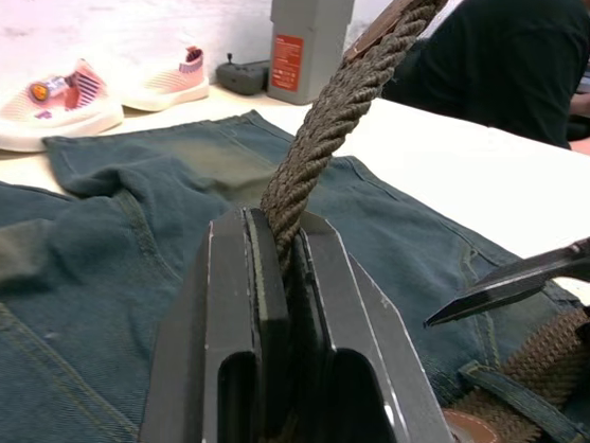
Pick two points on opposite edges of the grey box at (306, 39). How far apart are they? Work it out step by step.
Real size ≈ 11.8 cm
Endpoints: (273, 38), (344, 42)
Size in pixels = √((344 - 273)² + (42 - 38)²) = 71 px
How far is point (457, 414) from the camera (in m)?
0.188
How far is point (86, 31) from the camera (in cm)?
55.1
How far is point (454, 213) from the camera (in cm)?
39.6
